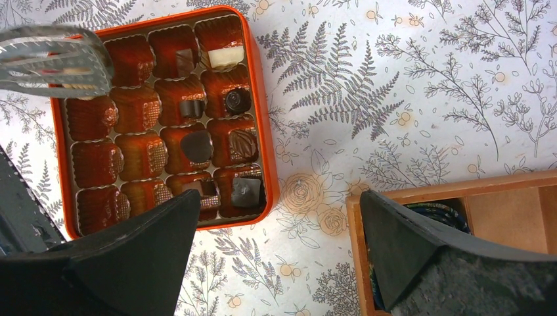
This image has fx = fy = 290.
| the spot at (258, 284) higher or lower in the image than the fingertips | Lower. |
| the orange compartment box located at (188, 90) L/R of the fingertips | Left. |
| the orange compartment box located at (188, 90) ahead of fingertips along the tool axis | 5.7 inches. |
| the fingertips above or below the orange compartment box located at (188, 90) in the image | Below. |
